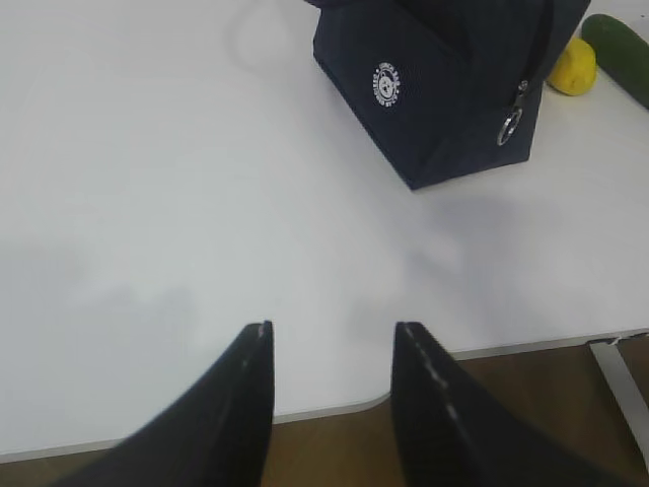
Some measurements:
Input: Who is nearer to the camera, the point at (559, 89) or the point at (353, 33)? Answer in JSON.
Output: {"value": "point at (353, 33)"}
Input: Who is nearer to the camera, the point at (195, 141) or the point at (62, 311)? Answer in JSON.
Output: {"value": "point at (62, 311)"}
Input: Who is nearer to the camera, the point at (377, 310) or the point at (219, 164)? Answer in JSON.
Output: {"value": "point at (377, 310)"}
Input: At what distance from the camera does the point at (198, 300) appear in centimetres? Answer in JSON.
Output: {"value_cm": 30}
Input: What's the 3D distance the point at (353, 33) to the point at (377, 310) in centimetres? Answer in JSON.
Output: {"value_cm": 21}
